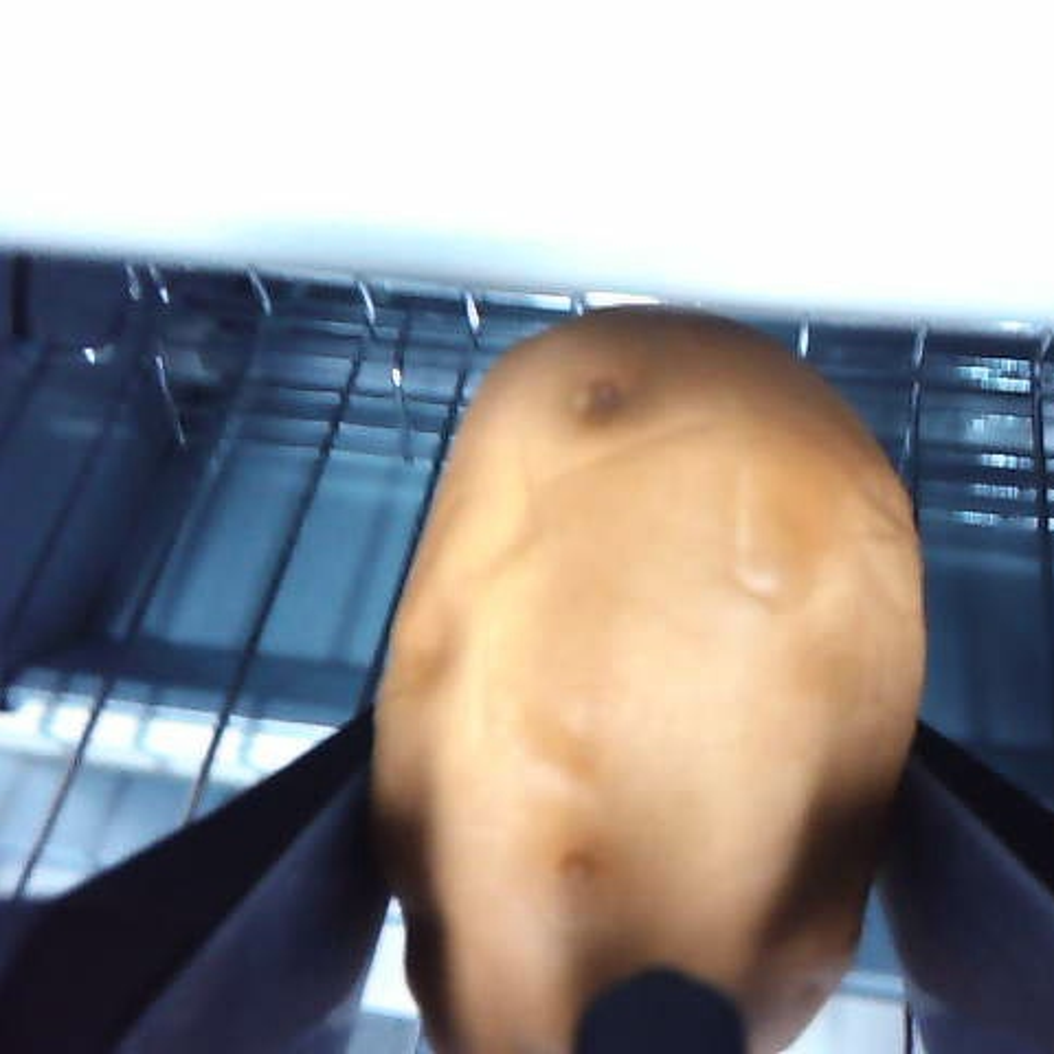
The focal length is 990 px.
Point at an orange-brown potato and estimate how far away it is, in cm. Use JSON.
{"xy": [646, 708], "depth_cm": 8.3}
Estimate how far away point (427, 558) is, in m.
0.096
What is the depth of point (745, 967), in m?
0.089
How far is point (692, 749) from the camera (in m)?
0.084
